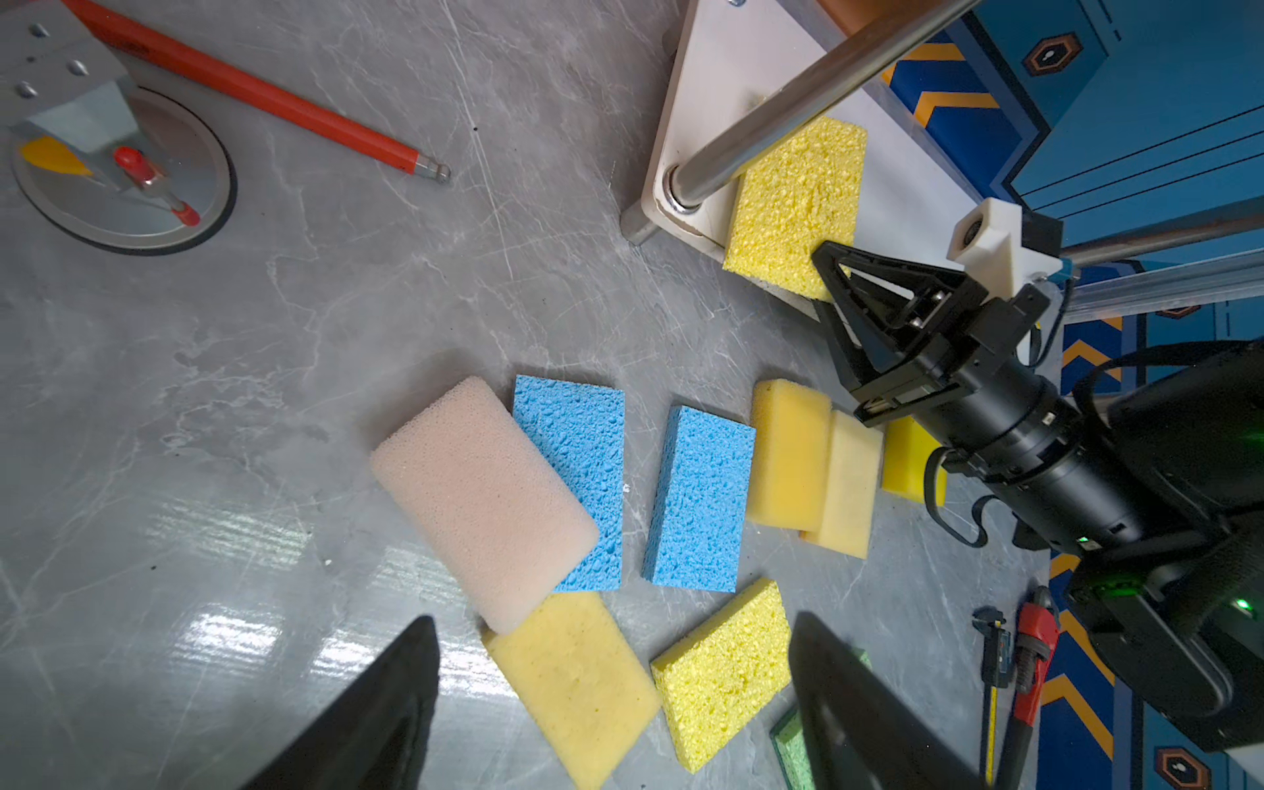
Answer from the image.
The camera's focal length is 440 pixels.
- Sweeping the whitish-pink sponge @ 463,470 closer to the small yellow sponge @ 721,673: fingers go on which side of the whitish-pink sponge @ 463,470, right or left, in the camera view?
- left
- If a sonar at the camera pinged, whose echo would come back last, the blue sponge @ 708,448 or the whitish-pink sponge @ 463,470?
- the blue sponge
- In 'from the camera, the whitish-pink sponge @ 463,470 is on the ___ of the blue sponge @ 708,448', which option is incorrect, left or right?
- right
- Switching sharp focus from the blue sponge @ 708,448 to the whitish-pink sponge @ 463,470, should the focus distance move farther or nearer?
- nearer
